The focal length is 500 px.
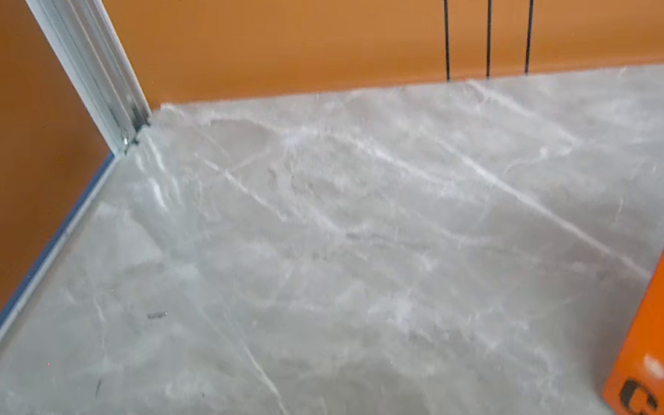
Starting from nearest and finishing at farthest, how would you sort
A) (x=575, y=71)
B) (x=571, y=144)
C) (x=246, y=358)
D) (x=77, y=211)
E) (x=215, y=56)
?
(x=246, y=358)
(x=571, y=144)
(x=575, y=71)
(x=77, y=211)
(x=215, y=56)

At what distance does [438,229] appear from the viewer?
0.332m

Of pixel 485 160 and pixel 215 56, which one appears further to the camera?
pixel 215 56

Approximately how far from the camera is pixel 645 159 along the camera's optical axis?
33.9 centimetres

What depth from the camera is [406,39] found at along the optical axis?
46.1 centimetres

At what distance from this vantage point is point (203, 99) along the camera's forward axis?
537 mm

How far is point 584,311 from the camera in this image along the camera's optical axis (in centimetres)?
26.9

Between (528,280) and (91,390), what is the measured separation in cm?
26.1

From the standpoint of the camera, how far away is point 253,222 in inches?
14.61

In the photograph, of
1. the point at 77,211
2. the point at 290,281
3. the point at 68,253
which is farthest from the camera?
the point at 77,211

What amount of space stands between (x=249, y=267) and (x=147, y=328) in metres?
0.071

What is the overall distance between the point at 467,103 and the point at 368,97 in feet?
0.299

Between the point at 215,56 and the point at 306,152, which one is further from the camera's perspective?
the point at 215,56

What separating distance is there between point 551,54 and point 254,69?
287 mm

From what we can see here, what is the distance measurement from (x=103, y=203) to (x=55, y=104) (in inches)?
4.17

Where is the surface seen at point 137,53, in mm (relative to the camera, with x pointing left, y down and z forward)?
(195, -147, 512)

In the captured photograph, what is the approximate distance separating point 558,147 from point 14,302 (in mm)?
423

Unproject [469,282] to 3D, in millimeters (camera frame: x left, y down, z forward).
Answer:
(-83, 41, 298)

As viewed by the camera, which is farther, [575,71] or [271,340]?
[575,71]

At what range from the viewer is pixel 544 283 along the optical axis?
0.942 ft

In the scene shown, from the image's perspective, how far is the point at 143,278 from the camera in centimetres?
35.3

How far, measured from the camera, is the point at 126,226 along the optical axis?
1.298 feet

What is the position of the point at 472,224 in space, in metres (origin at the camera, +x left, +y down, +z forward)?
(-0.094, 0.010, 0.329)
